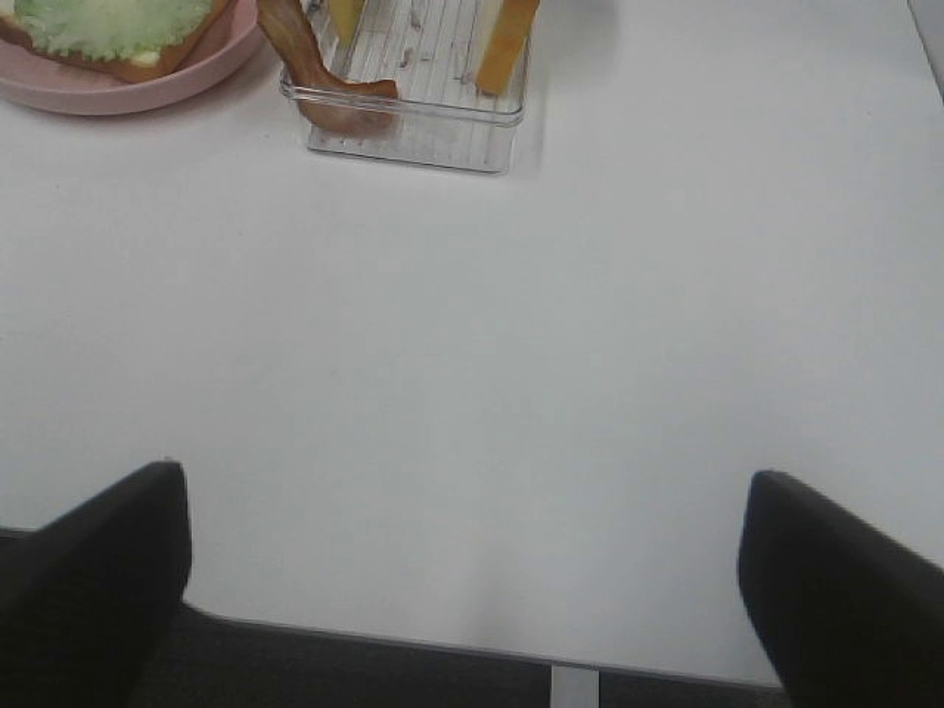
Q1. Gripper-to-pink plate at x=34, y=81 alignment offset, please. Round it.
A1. Correction is 25 cm left and 5 cm up.

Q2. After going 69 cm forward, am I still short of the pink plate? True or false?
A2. false

